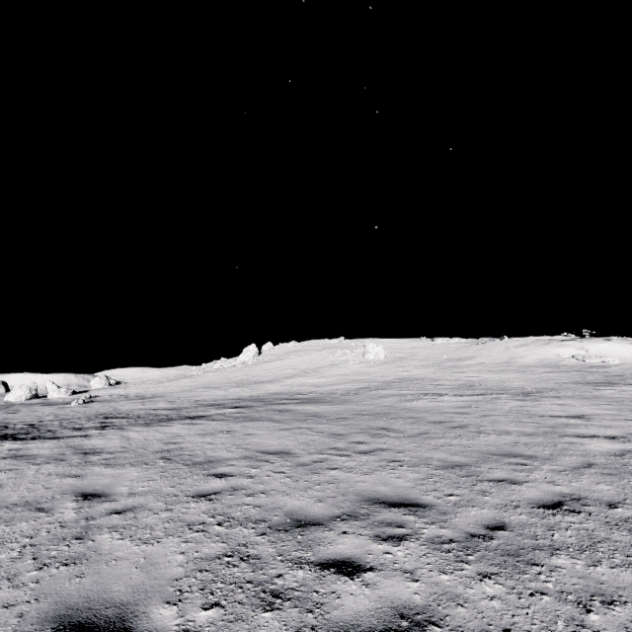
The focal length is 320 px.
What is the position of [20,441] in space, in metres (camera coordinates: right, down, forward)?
(-10.73, 4.57, 11.46)

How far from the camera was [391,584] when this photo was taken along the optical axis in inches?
130

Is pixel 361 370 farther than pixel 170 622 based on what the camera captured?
Yes

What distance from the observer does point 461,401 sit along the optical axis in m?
16.2

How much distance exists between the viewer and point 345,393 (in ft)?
74.4

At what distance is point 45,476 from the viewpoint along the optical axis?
724 centimetres

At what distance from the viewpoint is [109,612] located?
303 cm

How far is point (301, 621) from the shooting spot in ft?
9.33

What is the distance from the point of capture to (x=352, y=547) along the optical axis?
3.99 meters

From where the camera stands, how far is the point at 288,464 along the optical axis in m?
7.39

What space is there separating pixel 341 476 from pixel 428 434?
459 cm

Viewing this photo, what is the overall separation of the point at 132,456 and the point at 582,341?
43574 mm

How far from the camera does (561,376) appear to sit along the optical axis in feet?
77.2

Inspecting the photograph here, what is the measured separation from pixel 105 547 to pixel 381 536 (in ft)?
12.0

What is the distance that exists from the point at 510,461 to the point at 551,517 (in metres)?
2.78

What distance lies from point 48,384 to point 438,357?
4961 cm

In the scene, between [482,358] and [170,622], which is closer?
[170,622]

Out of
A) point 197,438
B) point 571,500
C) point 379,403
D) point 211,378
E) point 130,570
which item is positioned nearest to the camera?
point 130,570

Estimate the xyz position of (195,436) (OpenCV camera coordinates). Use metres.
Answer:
(-4.19, 4.19, 10.95)

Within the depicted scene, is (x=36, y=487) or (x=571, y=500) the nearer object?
(x=571, y=500)

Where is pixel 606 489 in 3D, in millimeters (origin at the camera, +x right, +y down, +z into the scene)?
(5051, 3010, 5488)

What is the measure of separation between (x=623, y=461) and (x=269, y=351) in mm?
57068

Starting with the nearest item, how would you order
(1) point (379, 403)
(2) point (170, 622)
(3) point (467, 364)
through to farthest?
(2) point (170, 622) → (1) point (379, 403) → (3) point (467, 364)
